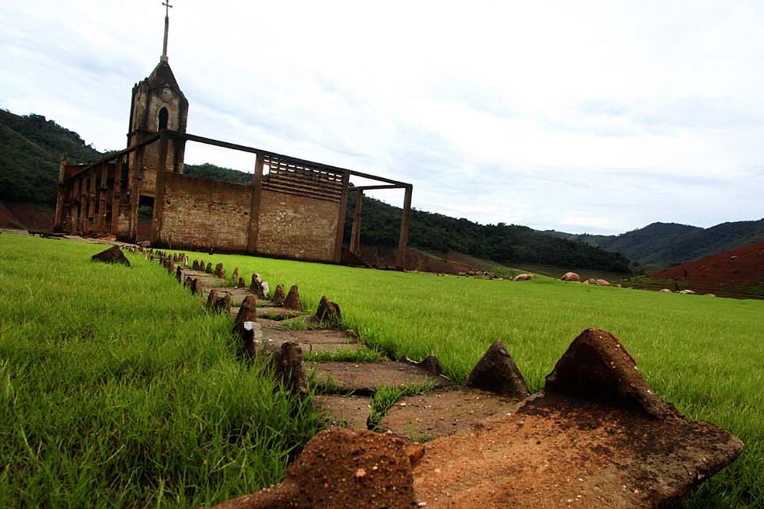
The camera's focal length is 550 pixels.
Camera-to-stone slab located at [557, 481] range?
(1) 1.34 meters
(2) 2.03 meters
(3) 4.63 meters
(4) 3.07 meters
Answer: (1) 1.34 meters
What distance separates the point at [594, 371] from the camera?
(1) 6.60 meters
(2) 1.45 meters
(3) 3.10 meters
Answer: (2) 1.45 meters
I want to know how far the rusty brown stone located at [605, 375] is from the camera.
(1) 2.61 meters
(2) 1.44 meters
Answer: (2) 1.44 meters
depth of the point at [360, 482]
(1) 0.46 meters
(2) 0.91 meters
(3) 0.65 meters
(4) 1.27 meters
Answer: (4) 1.27 meters
